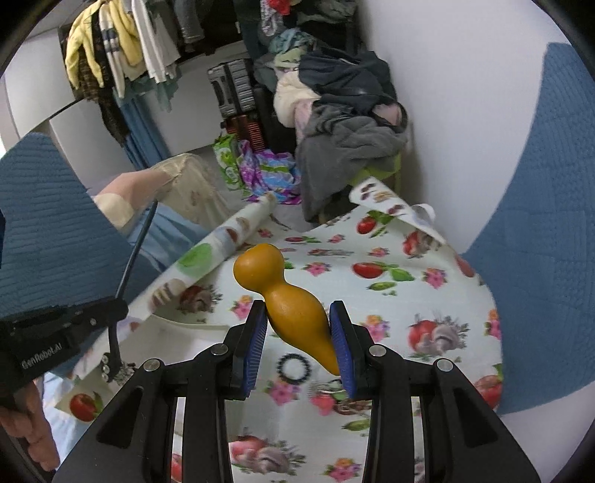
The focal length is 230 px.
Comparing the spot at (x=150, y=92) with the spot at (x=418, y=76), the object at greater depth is the spot at (x=150, y=92).
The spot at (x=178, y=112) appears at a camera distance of 178.8cm.
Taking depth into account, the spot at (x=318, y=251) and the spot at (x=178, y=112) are 220.2cm apart.
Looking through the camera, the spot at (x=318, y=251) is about 60.6cm away.
